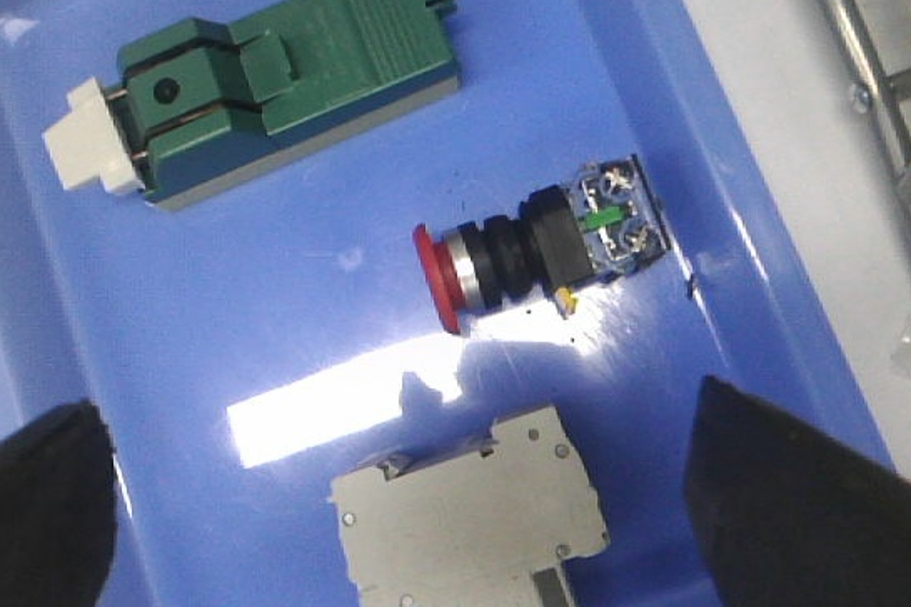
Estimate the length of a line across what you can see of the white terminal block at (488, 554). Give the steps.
True size ≈ 7.6 cm
Opposite edges: (359, 599), (604, 515)
Apparent size = √((604 - 359)² + (599 - 515)²) = 259 px
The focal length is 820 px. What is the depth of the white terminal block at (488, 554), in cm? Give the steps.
Distance from the camera = focal length × true size / apparent size = 820 × 7.6 / 259 = 24.1 cm
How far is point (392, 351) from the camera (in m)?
0.29
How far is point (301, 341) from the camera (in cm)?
29.4
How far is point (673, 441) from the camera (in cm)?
27.1
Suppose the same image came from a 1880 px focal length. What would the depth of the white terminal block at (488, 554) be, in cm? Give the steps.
Distance from the camera = focal length × true size / apparent size = 1880 × 7.6 / 259 = 55.2 cm
